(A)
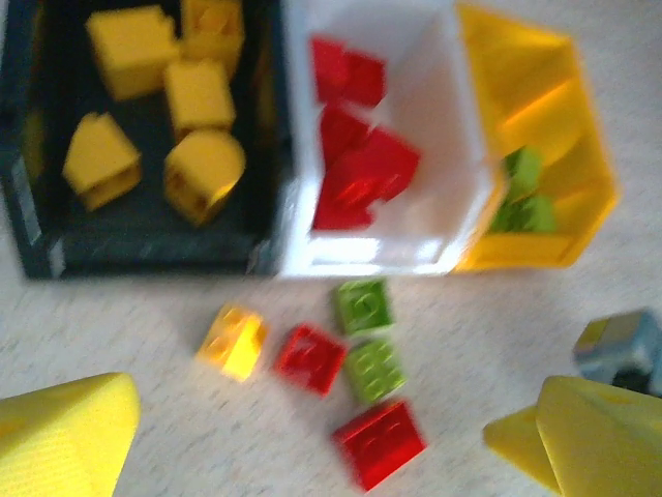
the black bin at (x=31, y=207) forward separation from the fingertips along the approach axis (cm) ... 8.4
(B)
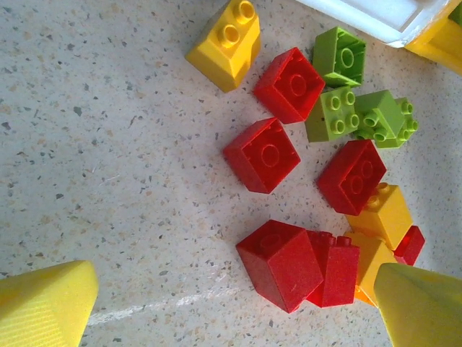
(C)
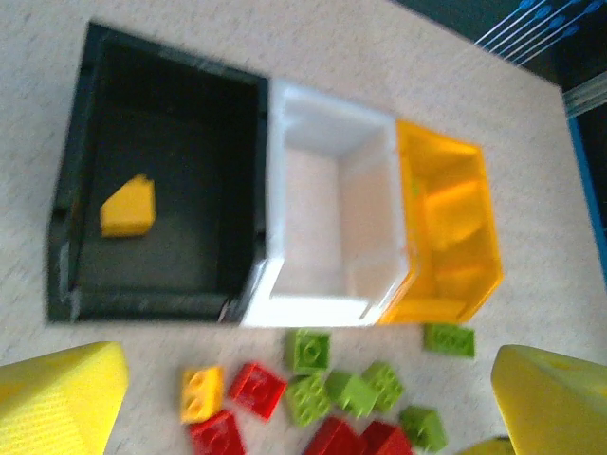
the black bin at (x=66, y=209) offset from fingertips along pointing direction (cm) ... 10.5
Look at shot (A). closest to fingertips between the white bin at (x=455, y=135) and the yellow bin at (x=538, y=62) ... white bin
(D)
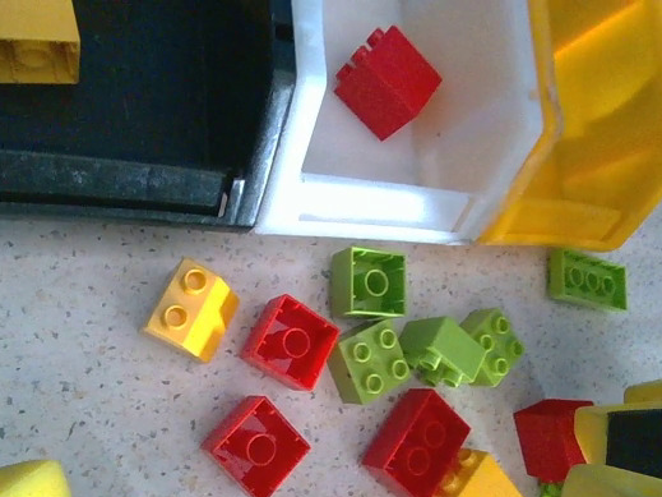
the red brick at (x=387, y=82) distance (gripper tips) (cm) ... 21.2
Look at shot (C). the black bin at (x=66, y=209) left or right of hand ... left
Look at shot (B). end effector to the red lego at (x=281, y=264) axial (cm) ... 4.7
